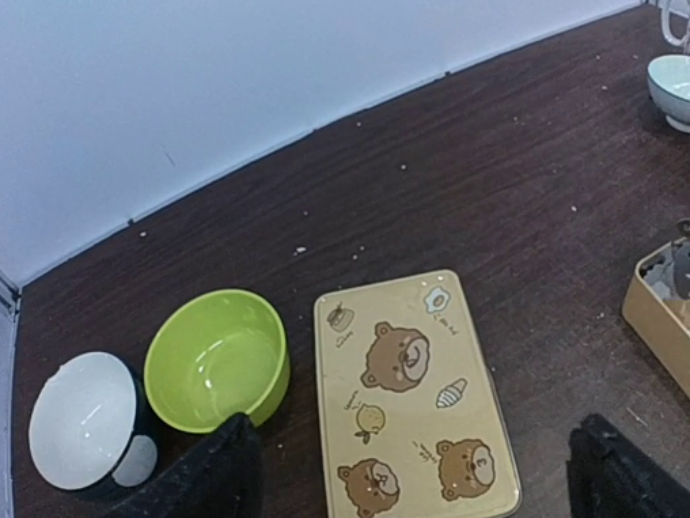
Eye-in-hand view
### Which way must the camera pan, right or left, for the green bowl at (216, 359) to arrive at the middle of the frame?
Left.

### If the robot kept only the right half of the image, would the part of the green bowl at (216, 359) still be visible?
No.

